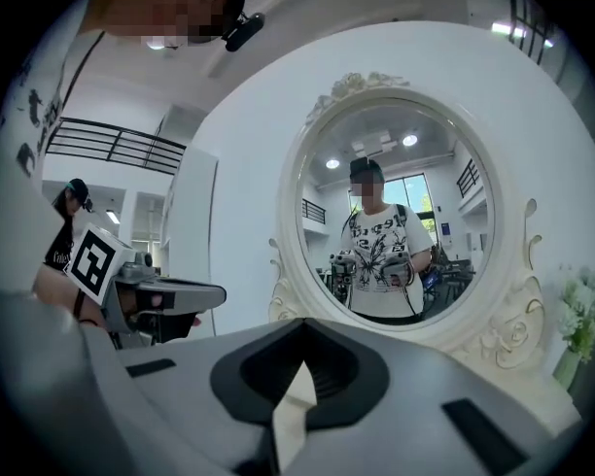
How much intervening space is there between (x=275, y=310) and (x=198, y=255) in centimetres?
71.4

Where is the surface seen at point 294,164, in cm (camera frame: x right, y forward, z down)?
(-1.1, 39.6, -20.9)

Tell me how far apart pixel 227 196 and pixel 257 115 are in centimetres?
50.0

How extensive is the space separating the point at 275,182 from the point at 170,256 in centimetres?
74.2

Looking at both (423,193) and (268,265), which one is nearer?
(423,193)

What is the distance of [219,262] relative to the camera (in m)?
0.776

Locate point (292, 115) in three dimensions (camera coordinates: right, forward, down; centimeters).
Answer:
(-2.5, 47.9, -47.8)

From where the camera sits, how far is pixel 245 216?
0.628 meters

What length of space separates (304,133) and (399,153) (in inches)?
10.25

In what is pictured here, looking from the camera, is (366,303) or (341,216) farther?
(341,216)

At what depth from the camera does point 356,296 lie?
0.287 meters

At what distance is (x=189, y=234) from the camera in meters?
0.797

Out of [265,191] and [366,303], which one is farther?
[265,191]

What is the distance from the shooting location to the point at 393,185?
0.920ft

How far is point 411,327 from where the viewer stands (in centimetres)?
20.6

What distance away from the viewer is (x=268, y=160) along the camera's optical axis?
0.548 m

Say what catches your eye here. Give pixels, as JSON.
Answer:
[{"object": "mirror", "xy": [400, 218]}]

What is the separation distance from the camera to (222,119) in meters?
1.163
